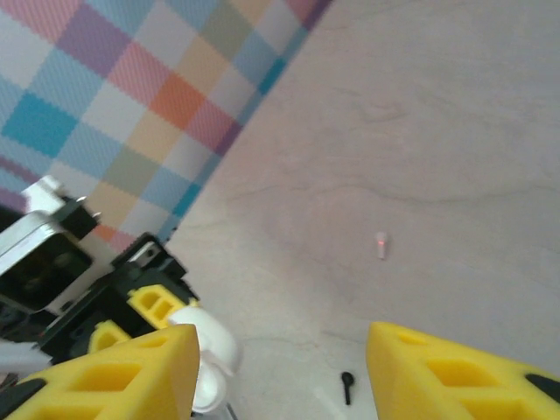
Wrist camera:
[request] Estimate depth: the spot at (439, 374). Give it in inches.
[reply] Approximately 3 inches.
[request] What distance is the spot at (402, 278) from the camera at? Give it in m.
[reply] 0.39 meters.
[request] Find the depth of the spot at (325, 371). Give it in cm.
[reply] The depth is 40 centimeters.
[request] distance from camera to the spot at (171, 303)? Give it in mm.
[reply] The camera is 203 millimeters from the spot at (171, 303).
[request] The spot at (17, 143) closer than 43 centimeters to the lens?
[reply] No
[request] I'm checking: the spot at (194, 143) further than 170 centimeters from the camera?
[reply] No
